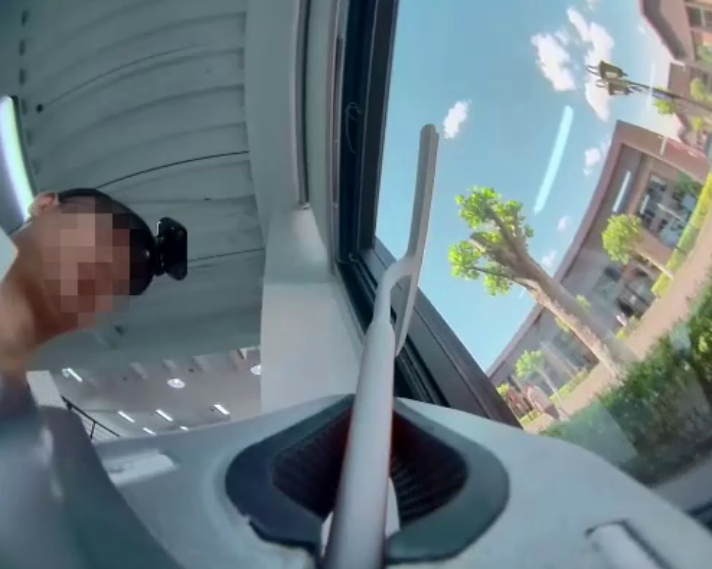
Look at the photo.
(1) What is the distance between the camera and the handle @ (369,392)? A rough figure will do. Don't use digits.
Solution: nine centimetres
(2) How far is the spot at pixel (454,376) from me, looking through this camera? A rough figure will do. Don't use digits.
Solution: thirty-three centimetres
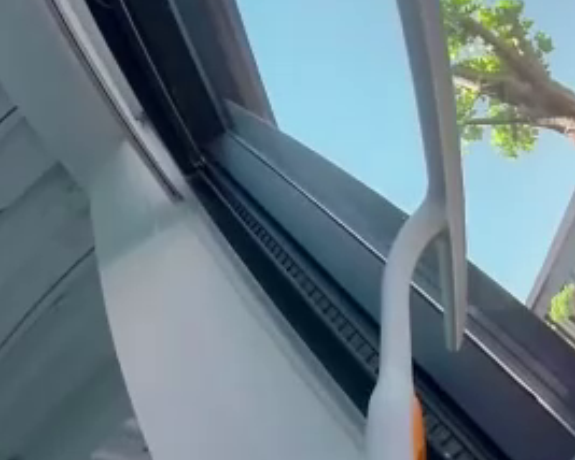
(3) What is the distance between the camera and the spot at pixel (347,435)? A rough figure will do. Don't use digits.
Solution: twenty-six centimetres
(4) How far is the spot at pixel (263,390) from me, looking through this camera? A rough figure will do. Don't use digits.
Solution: thirty-three centimetres
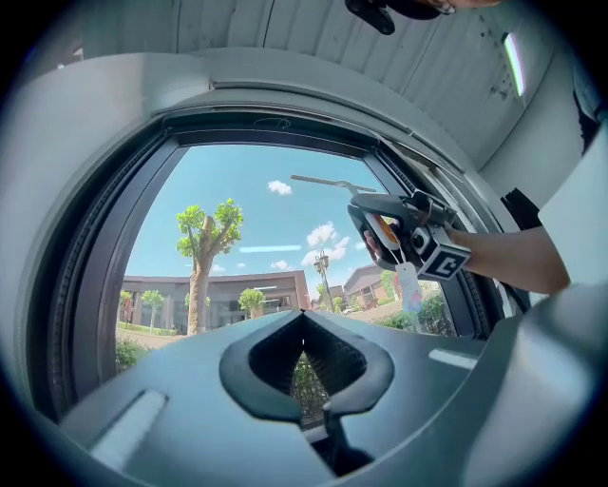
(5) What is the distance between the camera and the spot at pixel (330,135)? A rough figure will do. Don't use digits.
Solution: forty-three centimetres
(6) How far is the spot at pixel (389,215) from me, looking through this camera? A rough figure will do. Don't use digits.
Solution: nineteen centimetres
